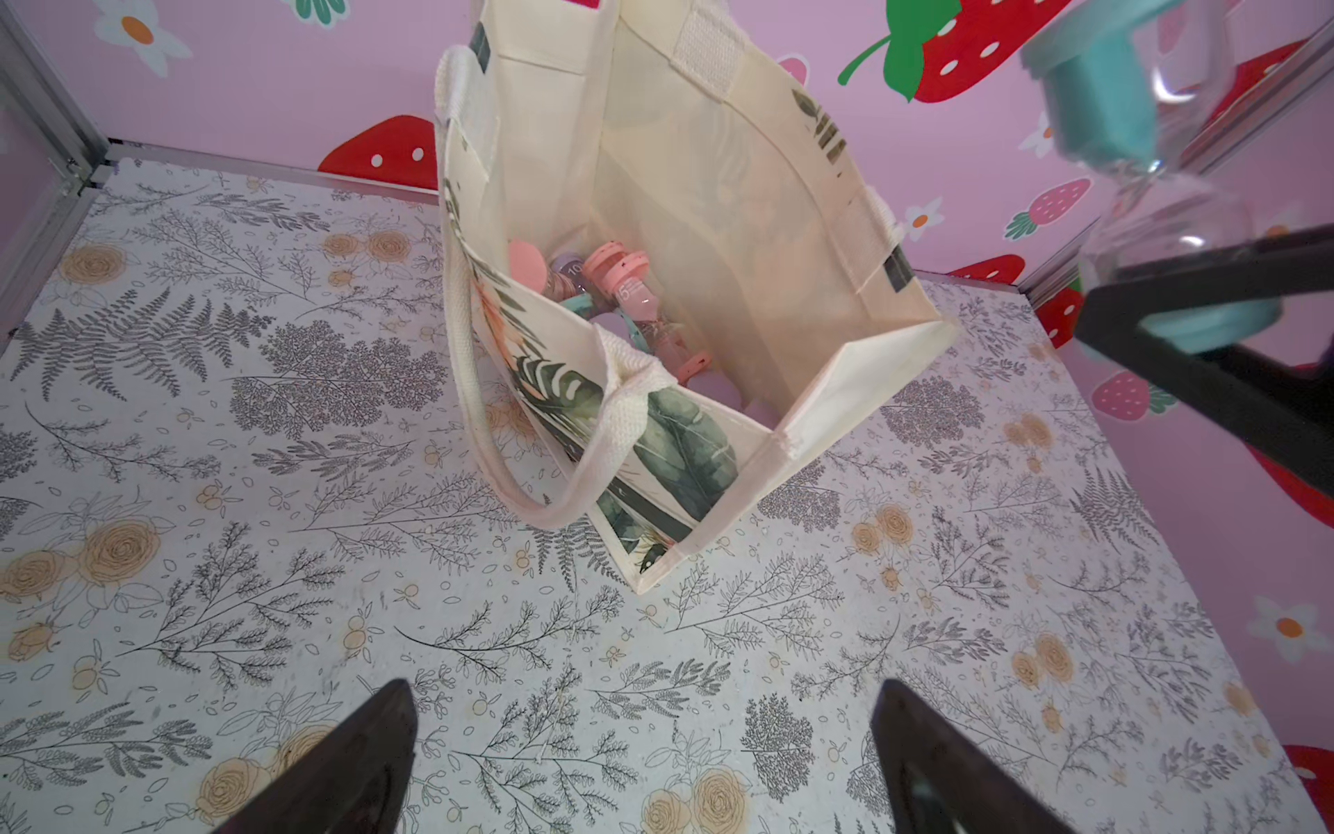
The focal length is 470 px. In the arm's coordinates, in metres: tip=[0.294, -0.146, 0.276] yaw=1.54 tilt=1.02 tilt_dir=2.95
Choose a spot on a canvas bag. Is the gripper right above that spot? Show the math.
Canvas bag: pixel (622, 126)
Going straight down, the gripper lands at: (553, 713)
Error right in the picture ≈ -0.001 m
Error up in the picture ≈ 0.348 m
Picture right, in the arm's axes = (cos(yaw), sin(yaw)) = (cos(1.54), sin(1.54)) = (0.031, 1.000)
Picture up, in the arm's axes = (-sin(yaw), cos(yaw)) = (-1.000, 0.031)
Move = error right × picture right + error up × picture up = -0.001 × (0.031, 1.000) + 0.348 × (-1.000, 0.031) = (-0.348, 0.010) m
Target = tip + move = (0.294, -0.146) + (-0.348, 0.010) = (-0.054, -0.136) m
Distance to move = √((-0.348)² + 0.010²) = 0.348 m
Lined up (within 0.02 m)? 0.348 ≥ 0.02, so no
